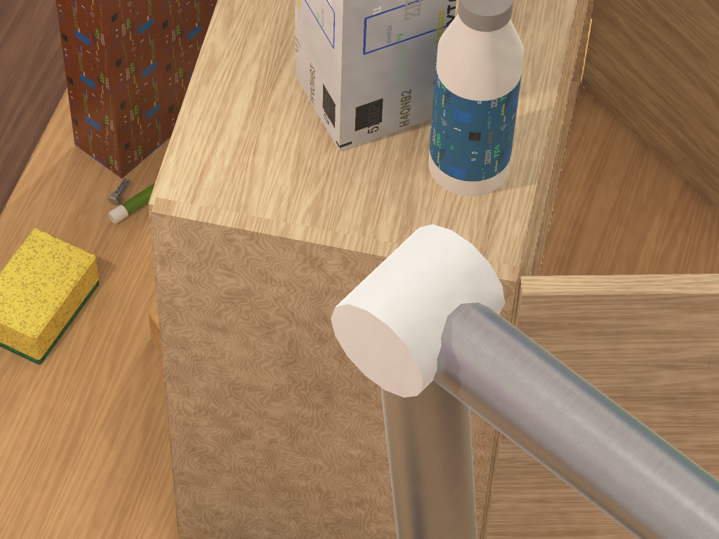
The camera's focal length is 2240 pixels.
Operator: What's the range from the camera to the spot at [55, 325]?
Robot: roughly 1.75 m
Operator: Which would the camera see as farther away: the spot at [55, 321] or the spot at [514, 383]?
Robot: the spot at [55, 321]
Operator: How far from the camera would you say the spot at [443, 266] is?
Robot: roughly 1.13 m
